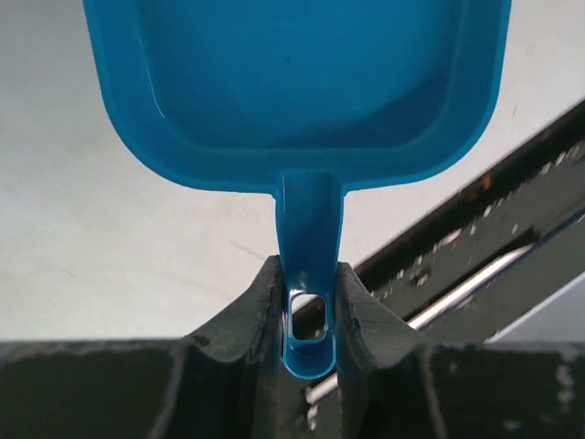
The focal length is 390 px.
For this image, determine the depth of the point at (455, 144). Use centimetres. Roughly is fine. That's 12 cm.
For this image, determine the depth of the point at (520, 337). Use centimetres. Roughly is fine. That's 34 cm.
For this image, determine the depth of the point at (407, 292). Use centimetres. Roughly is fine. That's 30 cm.
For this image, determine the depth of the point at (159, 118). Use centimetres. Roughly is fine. That's 13 cm.
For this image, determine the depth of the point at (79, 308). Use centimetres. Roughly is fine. That's 25 cm.
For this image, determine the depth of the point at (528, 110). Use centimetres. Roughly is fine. That's 26 cm.
